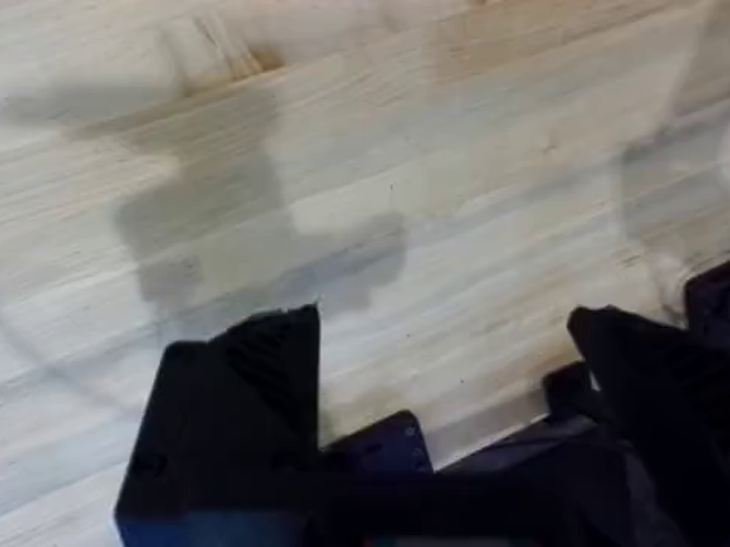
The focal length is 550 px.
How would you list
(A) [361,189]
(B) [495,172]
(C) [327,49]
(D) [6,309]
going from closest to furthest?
(D) [6,309]
(C) [327,49]
(A) [361,189]
(B) [495,172]

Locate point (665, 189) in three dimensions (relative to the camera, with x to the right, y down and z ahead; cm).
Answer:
(27.0, -7.6, 52.6)

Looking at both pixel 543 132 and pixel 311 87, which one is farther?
pixel 543 132

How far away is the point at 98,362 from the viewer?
0.37 m

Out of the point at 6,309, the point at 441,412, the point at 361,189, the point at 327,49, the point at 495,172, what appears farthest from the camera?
the point at 441,412

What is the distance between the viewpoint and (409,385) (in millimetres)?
471

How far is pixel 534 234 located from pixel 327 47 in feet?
0.76

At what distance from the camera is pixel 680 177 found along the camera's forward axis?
1.737 ft

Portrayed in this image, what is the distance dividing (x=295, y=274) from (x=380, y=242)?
72 millimetres

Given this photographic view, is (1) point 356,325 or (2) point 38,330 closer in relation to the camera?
(2) point 38,330

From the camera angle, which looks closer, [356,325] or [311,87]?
[311,87]

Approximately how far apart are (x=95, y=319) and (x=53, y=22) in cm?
19.1

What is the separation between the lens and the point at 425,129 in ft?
1.41

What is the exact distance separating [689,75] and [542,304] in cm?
23.7

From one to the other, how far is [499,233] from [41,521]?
1.362ft

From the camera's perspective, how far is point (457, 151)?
0.44m

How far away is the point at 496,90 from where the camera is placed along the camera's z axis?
444 mm

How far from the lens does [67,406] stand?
0.37 m

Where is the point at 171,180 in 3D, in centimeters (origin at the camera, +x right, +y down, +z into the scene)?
(-13.2, -6.4, 36.8)

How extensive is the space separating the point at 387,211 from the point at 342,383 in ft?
0.47

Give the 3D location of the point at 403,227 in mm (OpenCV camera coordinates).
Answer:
(30, -36, 439)

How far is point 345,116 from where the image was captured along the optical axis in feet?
1.32

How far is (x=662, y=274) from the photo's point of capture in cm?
54.7
